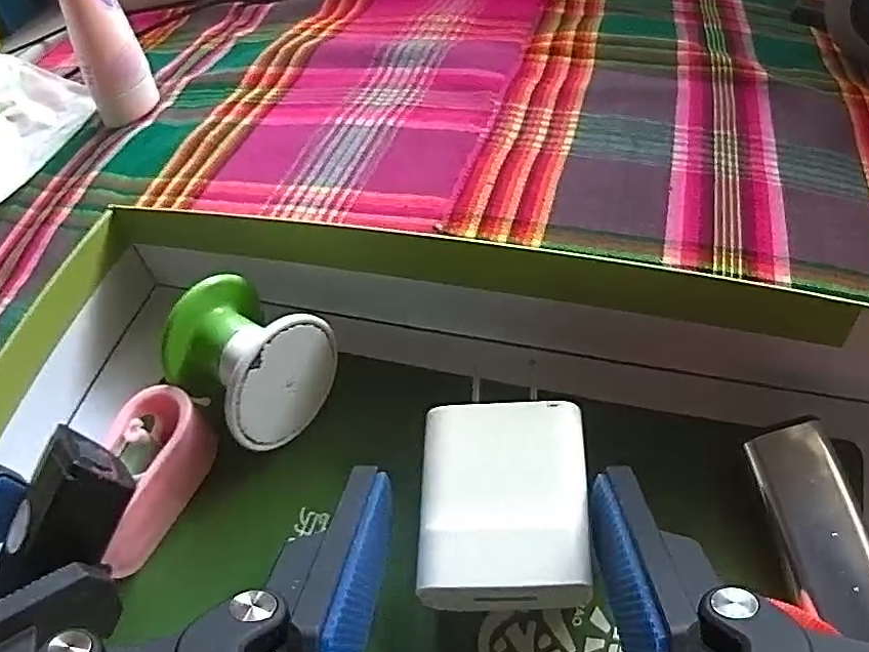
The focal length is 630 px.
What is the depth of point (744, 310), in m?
0.128
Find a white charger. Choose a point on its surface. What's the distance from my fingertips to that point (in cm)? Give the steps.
Where the fingertips would meet: at (490, 500), depth: about 12.9 cm
White charger: at (503, 469), depth: about 11.9 cm
Ahead = object depth - fingertip depth = 11.9 - 12.9 = -1.0 cm
Right of the fingertips: about 0.2 cm
Down from the fingertips: about -0.9 cm
Straight-line distance = sqrt(ahead^2 + right^2 + down^2) = sqrt((-1.0)^2 + 0.2^2 + (-0.9)^2) = 1.4 cm
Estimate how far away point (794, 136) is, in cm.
21.3
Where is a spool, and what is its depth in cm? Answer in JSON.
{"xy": [271, 375], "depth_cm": 13.1}
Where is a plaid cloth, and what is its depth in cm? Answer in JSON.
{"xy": [618, 93], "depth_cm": 23.5}
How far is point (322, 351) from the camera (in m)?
0.144
